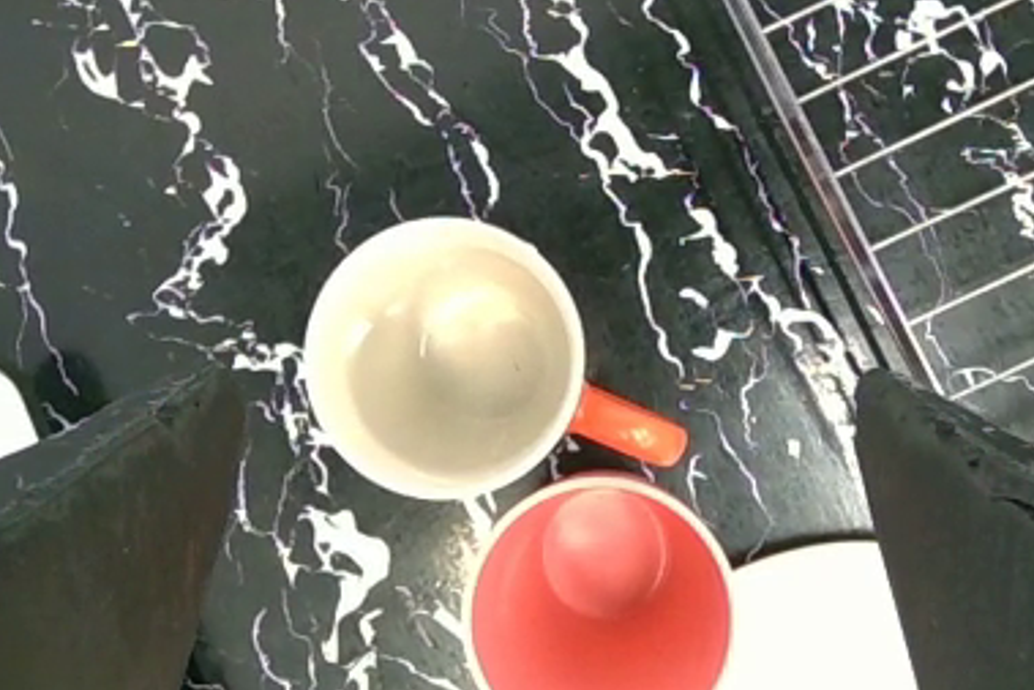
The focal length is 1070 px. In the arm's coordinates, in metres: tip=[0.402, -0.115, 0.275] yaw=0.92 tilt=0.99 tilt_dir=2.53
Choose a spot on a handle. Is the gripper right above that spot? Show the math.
Handle: at (609, 421)
Going straight down, the gripper lands at: (587, 385)
Error right in the image ≈ 0.006 m
Error up in the image ≈ -0.010 m
Image right, in the arm's axes = (cos(yaw), sin(yaw)) = (cos(0.92), sin(0.92)) = (0.606, 0.796)
Image up, in the arm's axes = (-sin(yaw), cos(yaw)) = (-0.796, 0.606)
Move = error right * image right + error up * image up = 0.006 * (0.606, 0.796) + (-0.010) * (-0.796, 0.606) = (0.012, -0.001) m
New position = tip + move = (0.402, -0.115) + (0.012, -0.001) = (0.414, -0.116) m
Distance to move = sqrt(0.012^2 + (-0.001)^2) = 0.012 m
Lined up (within 0.02 m)? 0.012 < 0.02, so yes
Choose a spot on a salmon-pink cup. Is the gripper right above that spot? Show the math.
Salmon-pink cup: at (598, 593)
Going straight down, the gripper lands at: (587, 385)
Error right in the image ≈ 0.001 m
Error up in the image ≈ -0.077 m
Image right, in the arm's axes = (cos(yaw), sin(yaw)) = (cos(0.92), sin(0.92)) = (0.606, 0.796)
Image up, in the arm's axes = (-sin(yaw), cos(yaw)) = (-0.796, 0.606)
Move = error right * image right + error up * image up = 0.001 * (0.606, 0.796) + (-0.077) * (-0.796, 0.606) = (0.062, -0.046) m
New position = tip + move = (0.402, -0.115) + (0.062, -0.046) = (0.464, -0.161) m
Distance to move = sqrt(0.062^2 + (-0.046)^2) = 0.077 m
Lined up (within 0.02 m)? 0.077 >= 0.02, so no
